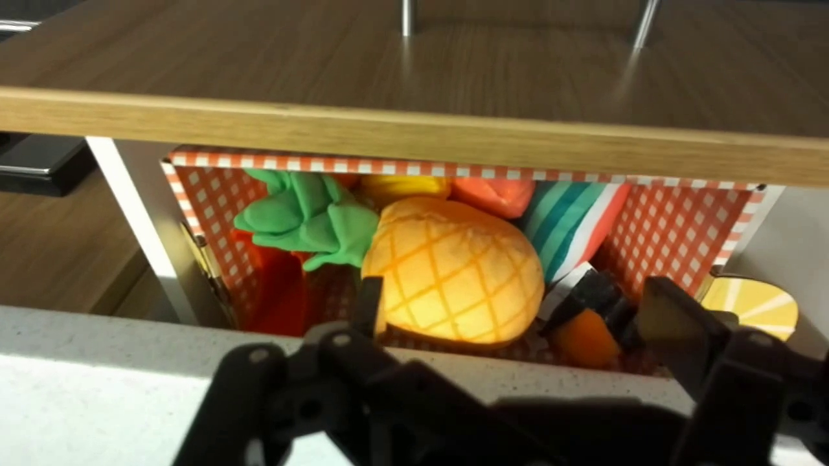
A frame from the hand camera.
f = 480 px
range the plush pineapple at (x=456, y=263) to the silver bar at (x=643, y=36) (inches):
5
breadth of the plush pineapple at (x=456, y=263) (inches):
4
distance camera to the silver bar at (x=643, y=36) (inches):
8
